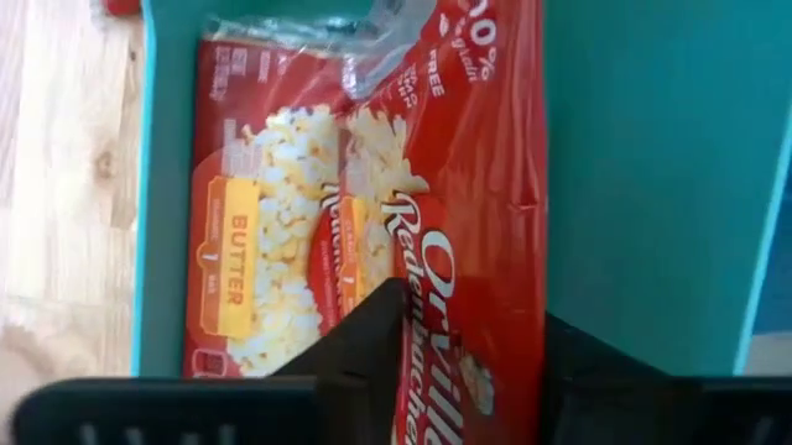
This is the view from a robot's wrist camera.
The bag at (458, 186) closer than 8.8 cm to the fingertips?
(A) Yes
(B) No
A
